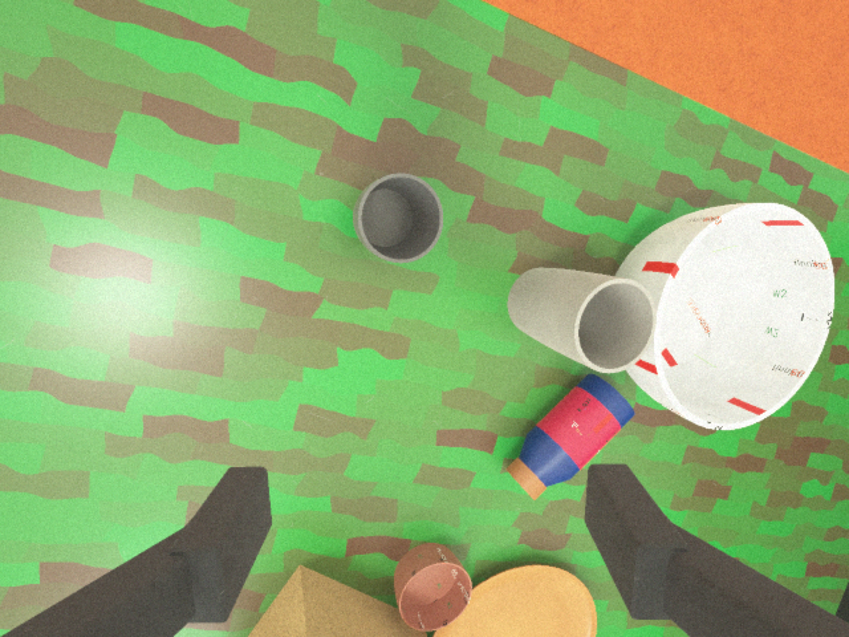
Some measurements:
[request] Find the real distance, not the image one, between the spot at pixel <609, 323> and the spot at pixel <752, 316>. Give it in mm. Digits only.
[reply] 161
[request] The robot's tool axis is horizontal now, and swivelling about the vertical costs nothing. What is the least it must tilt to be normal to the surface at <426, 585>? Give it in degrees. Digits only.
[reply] 90
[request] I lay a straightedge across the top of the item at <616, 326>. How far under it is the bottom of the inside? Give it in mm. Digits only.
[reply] 88
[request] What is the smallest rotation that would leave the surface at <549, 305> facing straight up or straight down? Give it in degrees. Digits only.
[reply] 89
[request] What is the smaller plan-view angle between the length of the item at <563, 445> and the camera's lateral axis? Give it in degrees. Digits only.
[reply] 40
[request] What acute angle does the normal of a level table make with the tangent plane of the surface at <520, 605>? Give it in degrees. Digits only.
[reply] 90
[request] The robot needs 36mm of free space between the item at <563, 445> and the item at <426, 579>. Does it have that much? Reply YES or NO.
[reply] YES.
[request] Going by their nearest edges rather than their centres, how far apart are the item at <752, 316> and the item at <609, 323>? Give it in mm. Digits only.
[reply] 11
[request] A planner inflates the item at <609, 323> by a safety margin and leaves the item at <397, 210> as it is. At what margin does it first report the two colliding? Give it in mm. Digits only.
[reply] 80
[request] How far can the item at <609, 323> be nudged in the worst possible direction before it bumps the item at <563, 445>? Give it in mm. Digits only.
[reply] 41
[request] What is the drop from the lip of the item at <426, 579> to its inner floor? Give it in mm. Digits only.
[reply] 23
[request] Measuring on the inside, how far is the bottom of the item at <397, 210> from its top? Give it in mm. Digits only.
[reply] 42
